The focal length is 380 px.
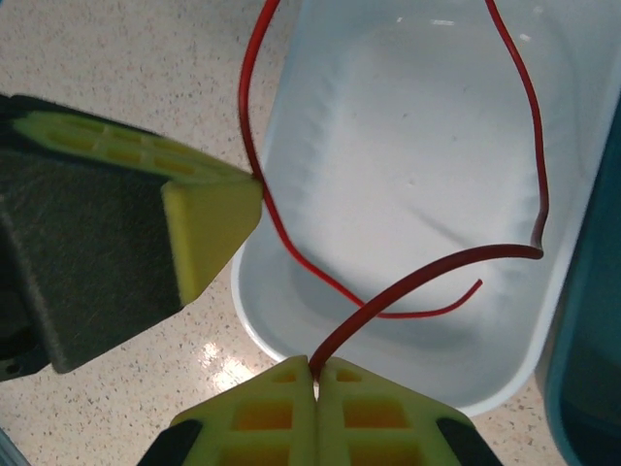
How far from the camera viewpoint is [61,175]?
75 millimetres

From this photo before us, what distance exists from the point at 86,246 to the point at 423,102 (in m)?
0.23

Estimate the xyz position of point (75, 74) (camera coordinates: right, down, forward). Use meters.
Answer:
(-0.212, -0.146, 0.337)

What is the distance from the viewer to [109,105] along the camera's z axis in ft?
1.07

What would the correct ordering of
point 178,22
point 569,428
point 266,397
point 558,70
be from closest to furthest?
point 266,397, point 569,428, point 558,70, point 178,22

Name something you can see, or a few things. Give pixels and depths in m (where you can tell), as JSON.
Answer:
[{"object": "red cable", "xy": [427, 267]}, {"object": "white tray", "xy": [408, 147], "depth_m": 0.254}]

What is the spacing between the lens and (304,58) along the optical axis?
220 mm

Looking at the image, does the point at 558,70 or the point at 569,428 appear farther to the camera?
the point at 558,70

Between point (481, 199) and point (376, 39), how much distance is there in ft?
0.42

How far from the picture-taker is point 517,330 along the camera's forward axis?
19.4cm

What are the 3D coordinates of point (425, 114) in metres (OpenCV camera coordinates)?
(0.076, -0.082, 0.252)

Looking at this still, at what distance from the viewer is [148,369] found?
12.01 inches

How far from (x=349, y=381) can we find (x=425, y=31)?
0.25 metres

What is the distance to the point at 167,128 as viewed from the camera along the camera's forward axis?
309 millimetres

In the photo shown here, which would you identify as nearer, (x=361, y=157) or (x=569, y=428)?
(x=569, y=428)

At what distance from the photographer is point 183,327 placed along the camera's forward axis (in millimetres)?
298

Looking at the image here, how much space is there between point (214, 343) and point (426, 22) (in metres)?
0.27

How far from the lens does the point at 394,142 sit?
0.26 metres
